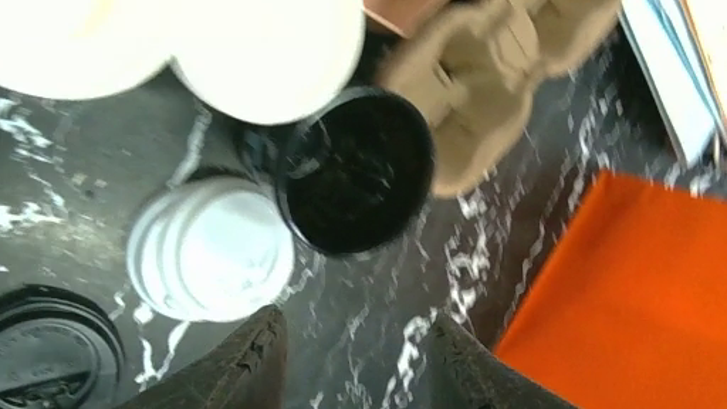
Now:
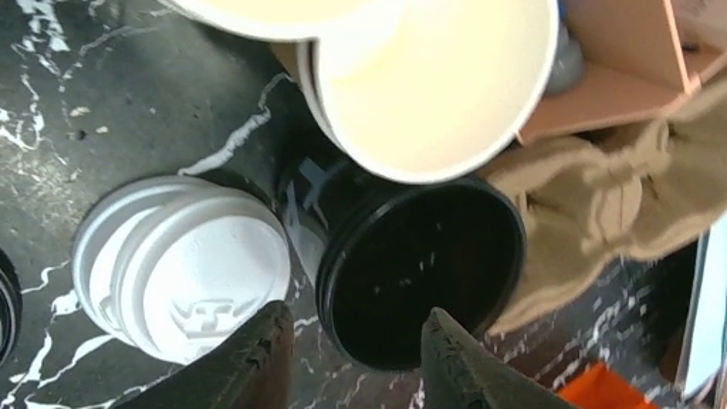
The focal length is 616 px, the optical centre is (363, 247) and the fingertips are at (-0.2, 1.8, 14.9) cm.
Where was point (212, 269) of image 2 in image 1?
[226, 242]
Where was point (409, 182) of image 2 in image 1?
[297, 120]
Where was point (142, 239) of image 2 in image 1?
[167, 245]
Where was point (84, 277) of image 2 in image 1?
[143, 289]
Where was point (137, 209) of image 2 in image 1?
[152, 226]
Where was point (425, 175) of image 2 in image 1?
[311, 108]
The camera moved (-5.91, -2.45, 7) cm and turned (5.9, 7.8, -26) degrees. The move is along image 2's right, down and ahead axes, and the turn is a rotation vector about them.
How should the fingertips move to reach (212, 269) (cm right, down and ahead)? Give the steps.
Match in image 1: (226, 242)
Lens distortion: small
Corrected for the turn = (226, 242) rotated by (-5.9, -7.8, 26) degrees = (140, 223)
Parallax in x = 140 - 212 = -72 px
Pixels from centre = 140 - 363 = -223 px
Depth = (focal length × move right - pixels from centre × move ahead) / parallax = (616 × (-5.91) - (-223) × 7) / (-72) = (-3640.56 - (-1561)) / (-72) = -2079.56 / (-72) = 28.9 cm
Right of the camera = (x - centre x) × depth / focal length = (212 - 363) × 28.9 / 616 = -7.1 cm
Down from the camera = (y - centre y) × depth / focal length = (269 - 247) × 28.9 / 616 = 1.0 cm
Offset = (right, down, depth) - fingertips = (-7.1, 1.0, 28.9) - (-0.2, 1.8, 14.9) = (-6.9, -0.8, 14.0) cm
Between the fingers? no
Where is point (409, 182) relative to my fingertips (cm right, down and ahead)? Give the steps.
Match in image 1: (297, 120)
Lens distortion: small
Corrected for the turn = (297, 120) rotated by (-5.9, -7.8, 26) degrees = (264, 147)
Parallax in x = 264 - 409 = -145 px
Pixels from centre = 264 - 363 = -99 px
Depth = (focal length × move right - pixels from centre × move ahead) / parallax = (616 × (-5.91) - (-99) × 7) / (-145) = (-3640.56 - (-693)) / (-145) = -2947.56 / (-145) = 20.3 cm
Right of the camera = (x - centre x) × depth / focal length = (409 - 363) × 20.3 / 616 = 1.5 cm
Down from the camera = (y - centre y) × depth / focal length = (182 - 247) × 20.3 / 616 = -2.1 cm
Offset = (right, down, depth) - fingertips = (1.5, -2.1, 20.3) - (-0.2, 1.8, 14.9) = (1.7, -3.9, 5.4) cm
Between the fingers? no
